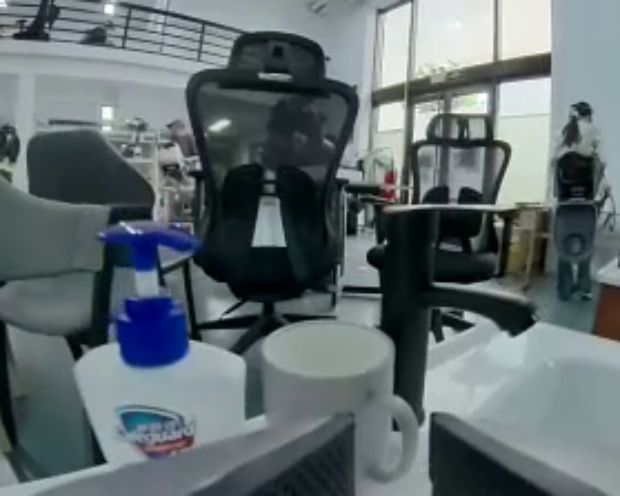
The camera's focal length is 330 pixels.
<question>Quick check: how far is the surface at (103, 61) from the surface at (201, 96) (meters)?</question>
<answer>around 5.068 m</answer>
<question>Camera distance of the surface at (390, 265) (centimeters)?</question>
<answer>around 24.0 cm</answer>
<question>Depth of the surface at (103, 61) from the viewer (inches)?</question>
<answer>around 175.4 in</answer>
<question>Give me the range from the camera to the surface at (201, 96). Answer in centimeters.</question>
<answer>around 94.9 cm</answer>
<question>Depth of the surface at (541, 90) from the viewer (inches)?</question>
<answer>around 127.8 in</answer>
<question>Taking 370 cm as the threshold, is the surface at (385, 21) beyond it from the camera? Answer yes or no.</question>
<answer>yes</answer>
